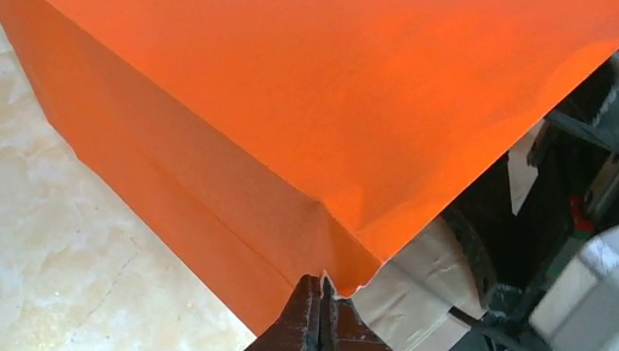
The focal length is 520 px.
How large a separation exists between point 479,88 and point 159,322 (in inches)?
11.17

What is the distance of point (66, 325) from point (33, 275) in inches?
1.48

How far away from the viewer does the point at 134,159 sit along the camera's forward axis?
0.230 meters

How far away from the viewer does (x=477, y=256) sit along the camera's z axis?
0.232 meters

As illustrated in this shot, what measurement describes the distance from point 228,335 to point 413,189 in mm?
287

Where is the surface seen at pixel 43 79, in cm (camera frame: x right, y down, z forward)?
(-13.5, -4.8, 27.1)

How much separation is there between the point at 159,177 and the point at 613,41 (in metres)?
0.170

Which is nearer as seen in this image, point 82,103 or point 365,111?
point 365,111

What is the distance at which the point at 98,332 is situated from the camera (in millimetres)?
335

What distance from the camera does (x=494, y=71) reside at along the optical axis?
0.159 meters

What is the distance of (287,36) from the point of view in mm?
175

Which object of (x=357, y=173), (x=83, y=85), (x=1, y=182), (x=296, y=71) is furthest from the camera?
(x=1, y=182)

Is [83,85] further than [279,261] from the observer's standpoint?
Yes

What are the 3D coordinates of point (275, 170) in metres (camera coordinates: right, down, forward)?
(-0.009, -0.001, 0.138)

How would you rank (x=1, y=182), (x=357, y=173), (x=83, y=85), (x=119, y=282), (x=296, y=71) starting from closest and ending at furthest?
1. (x=357, y=173)
2. (x=296, y=71)
3. (x=83, y=85)
4. (x=1, y=182)
5. (x=119, y=282)

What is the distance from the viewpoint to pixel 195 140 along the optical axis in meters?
0.166

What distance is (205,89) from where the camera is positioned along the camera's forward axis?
162mm

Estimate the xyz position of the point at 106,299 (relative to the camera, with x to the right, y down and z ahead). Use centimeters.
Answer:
(-13.4, 8.2, 33.9)

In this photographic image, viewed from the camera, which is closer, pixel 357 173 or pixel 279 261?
pixel 357 173

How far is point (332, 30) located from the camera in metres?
0.175

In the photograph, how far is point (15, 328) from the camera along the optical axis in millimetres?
311

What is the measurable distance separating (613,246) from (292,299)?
9.1cm

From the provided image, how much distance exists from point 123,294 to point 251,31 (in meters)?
0.235
